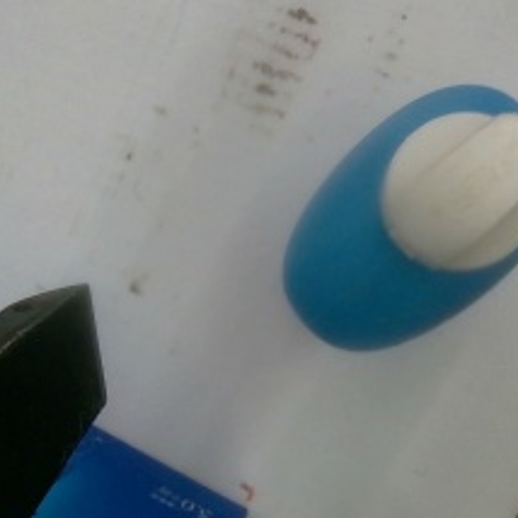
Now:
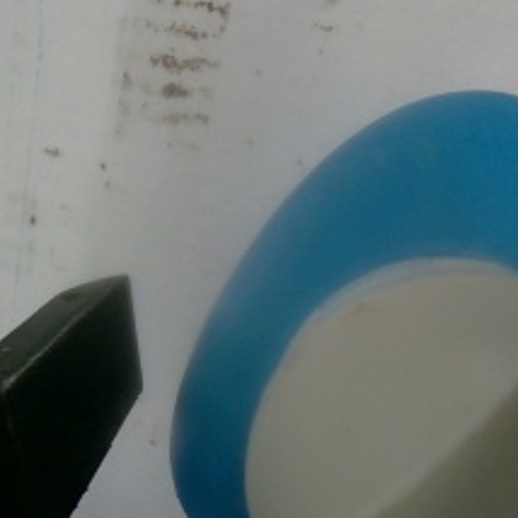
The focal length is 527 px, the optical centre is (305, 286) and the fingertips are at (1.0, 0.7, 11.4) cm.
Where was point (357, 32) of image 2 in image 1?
[404, 82]
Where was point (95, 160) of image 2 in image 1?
[191, 124]
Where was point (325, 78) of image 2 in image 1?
[375, 108]
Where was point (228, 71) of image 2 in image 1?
[307, 86]
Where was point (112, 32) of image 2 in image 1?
[230, 38]
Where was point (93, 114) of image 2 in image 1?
[199, 91]
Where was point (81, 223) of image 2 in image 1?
[166, 167]
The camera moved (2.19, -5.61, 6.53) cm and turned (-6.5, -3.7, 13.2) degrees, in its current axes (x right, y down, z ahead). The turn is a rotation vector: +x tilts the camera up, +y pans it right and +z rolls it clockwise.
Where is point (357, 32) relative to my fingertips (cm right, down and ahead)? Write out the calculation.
Match in image 1: (404, 82)
Lens distortion: small
With the camera's turn undone = (404, 82) rotated by (6.5, 3.7, -13.2) degrees = (386, -16)
Shift in y = -16 - 32 = -48 px
Pixels from centre = -16 - 286 = -302 px
Depth = (focal length · move down - pixels from centre · move ahead) / shift = (527 · (-5.61) - (-302) · 6.53) / (-48) = (-2956.47 - (-1972.06)) / (-48) = -984.41 / (-48) = 20.5 cm
Right of the camera = (x - centre x) · depth / focal length = (357 - 305) · 20.5 / 527 = 2.0 cm
Down from the camera = (y - centre y) · depth / focal length = (32 - 286) · 20.5 / 527 = -9.9 cm
Offset = (right, down, depth) - fingertips = (2.0, -9.9, 20.5) - (1.0, 0.7, 11.4) = (1.0, -10.6, 9.1) cm
Between the fingers? no
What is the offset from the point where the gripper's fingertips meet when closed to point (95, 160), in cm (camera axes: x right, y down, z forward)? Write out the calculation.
Match in image 1: (191, 124)
Lens distortion: small
With the camera's turn undone = (191, 124) rotated by (6.5, 3.7, -13.2) degrees = (181, 87)
Shift in x = 181 - 95 = 86 px
Pixels from centre = 181 - 305 = -124 px
Depth = (focal length · move right - pixels from centre · move ahead) / shift = (527 · 2.19 - (-124) · 6.53) / 86 = (1154.13 - (-809.72)) / 86 = 1963.85 / 86 = 22.8 cm
Right of the camera = (x - centre x) · depth / focal length = (95 - 305) · 22.8 / 527 = -9.1 cm
Down from the camera = (y - centre y) · depth / focal length = (160 - 286) · 22.8 / 527 = -5.5 cm
Offset = (right, down, depth) - fingertips = (-9.1, -5.5, 22.8) - (1.0, 0.7, 11.4) = (-10.1, -6.2, 11.4) cm
Between the fingers? no
